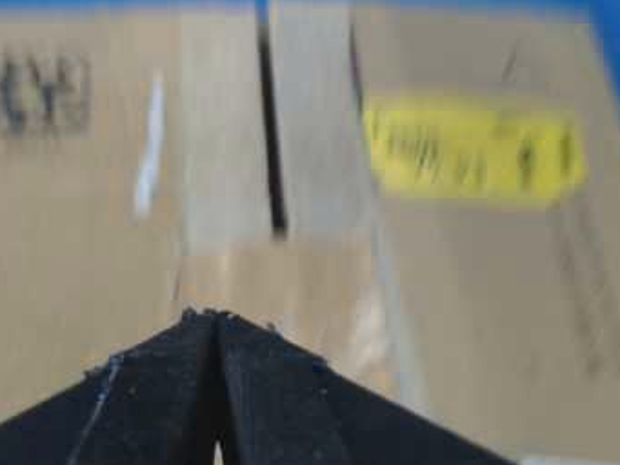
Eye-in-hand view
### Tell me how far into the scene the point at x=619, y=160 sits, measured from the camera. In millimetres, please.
The depth is 345 millimetres.

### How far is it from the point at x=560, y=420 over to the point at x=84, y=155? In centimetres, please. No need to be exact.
Somewhere around 14 centimetres.

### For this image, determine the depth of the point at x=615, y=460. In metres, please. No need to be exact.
About 0.28 metres from the camera.

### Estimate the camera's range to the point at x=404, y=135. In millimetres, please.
Close to 333 millimetres.

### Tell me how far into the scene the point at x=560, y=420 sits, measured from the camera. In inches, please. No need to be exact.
About 11 inches from the camera.

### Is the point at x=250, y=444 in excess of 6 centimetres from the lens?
Yes

